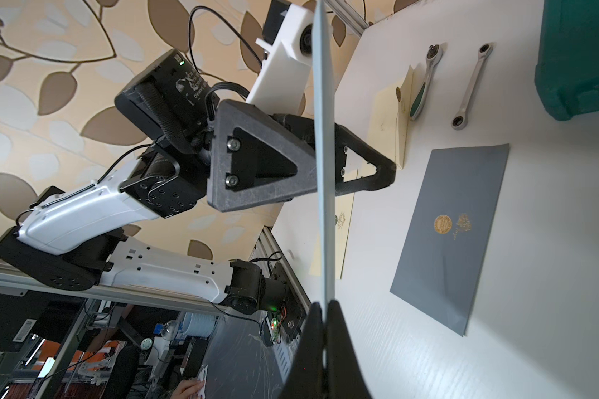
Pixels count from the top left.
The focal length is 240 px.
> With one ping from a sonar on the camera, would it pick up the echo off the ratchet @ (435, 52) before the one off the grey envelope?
no
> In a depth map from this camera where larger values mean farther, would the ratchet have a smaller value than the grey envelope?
no
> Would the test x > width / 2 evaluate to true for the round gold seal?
yes
